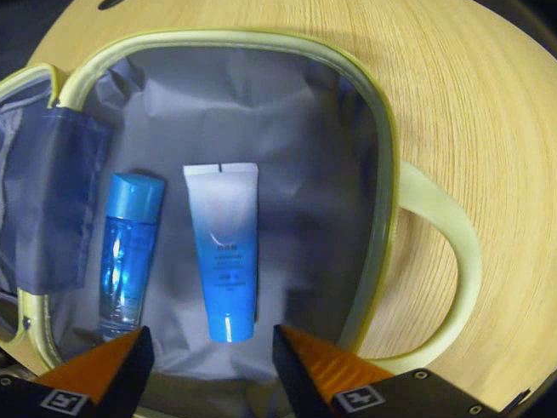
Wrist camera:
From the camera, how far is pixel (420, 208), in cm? 13.6 cm
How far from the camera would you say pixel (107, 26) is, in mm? 210 mm
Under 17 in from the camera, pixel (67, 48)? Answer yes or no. yes
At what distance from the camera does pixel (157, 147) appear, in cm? 18.8 cm
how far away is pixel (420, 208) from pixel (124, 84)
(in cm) 22.2 cm
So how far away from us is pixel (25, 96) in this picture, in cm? 16.9 cm
